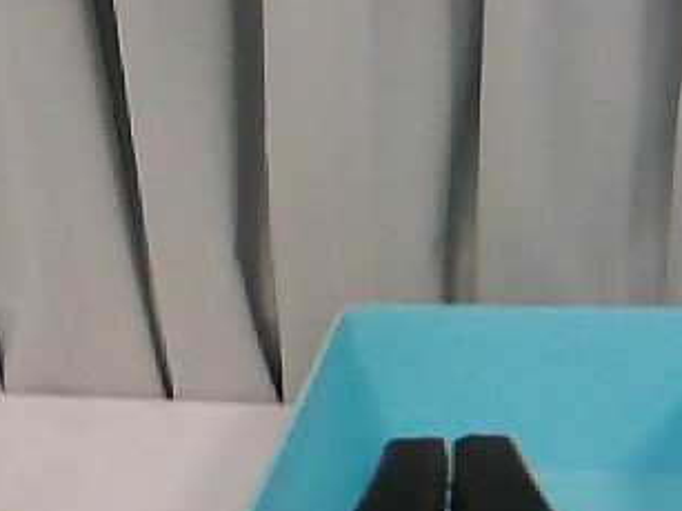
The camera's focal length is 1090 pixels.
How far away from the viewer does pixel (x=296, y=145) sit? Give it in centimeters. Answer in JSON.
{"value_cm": 63.9}

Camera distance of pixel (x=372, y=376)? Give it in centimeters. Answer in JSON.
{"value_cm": 62.7}

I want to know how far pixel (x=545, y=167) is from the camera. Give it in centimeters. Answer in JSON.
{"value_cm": 62.6}

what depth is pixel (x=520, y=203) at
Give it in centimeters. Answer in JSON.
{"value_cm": 63.3}

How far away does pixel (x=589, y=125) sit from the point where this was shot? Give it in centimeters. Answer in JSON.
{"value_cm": 62.3}

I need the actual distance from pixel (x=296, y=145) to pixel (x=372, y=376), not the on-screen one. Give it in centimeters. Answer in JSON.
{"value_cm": 14.0}

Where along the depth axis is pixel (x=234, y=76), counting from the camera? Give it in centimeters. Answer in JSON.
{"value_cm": 64.7}

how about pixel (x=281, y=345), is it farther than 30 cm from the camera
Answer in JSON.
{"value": true}

